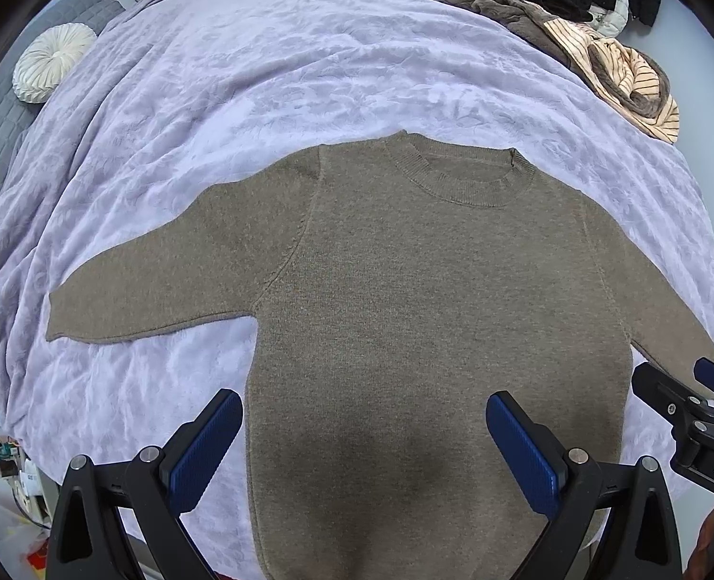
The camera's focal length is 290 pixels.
Q1. Is it the small olive-brown sweater @ (430, 316) or the lavender bedspread @ (274, 86) that's farther from the camera?
A1. The lavender bedspread.

Q2. Could you work out the distance between the small olive-brown sweater @ (430, 316) and the spot at (197, 158)?
A2. 36.3 cm.

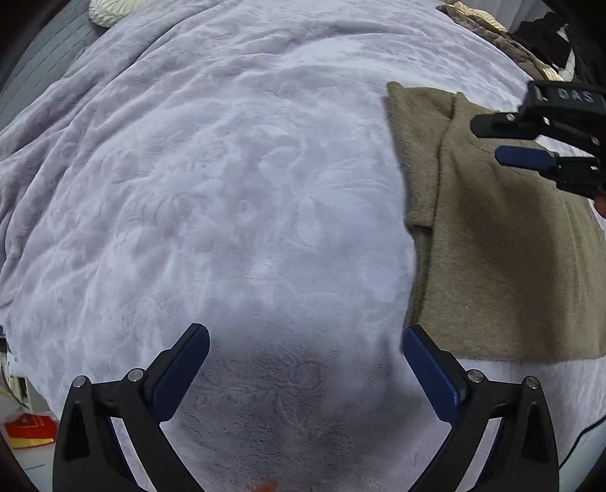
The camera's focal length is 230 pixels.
Q3. Is it the olive-brown knitted sweater @ (504, 242) or the spot at (214, 68) that's farther from the camera?
A3. The spot at (214, 68).

Q4. Could you work out the distance between the spot at (445, 238) and the olive-brown knitted sweater @ (504, 242)?
A4. 6.9 cm.

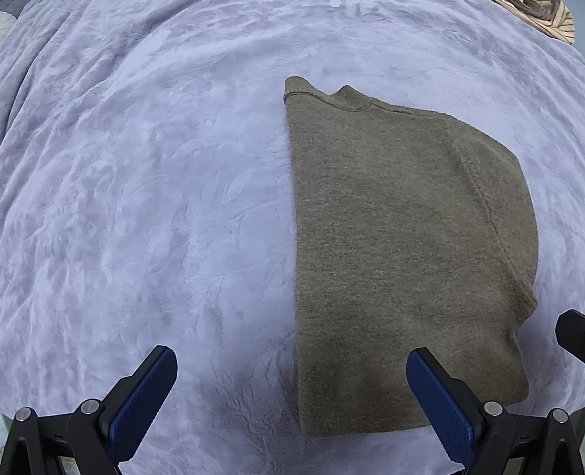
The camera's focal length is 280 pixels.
Q5. Is it the spot at (368, 465) or the spot at (121, 329) that's farther from the camera?
A5. The spot at (121, 329).

Q6. Could you work out the distance between the spot at (176, 207) and the spot at (74, 341)?
A6. 21.5 cm.

